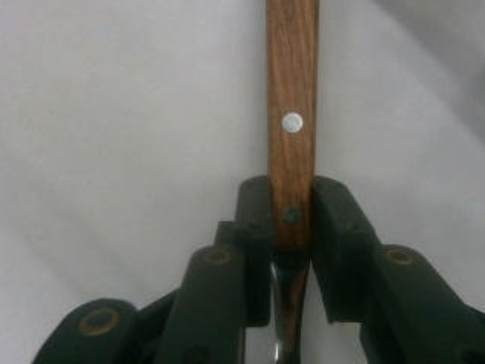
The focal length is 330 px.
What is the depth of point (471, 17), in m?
0.113
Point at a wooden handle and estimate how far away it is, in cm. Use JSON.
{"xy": [293, 9], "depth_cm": 8.1}
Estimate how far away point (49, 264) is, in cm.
11.8
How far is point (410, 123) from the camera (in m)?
0.114
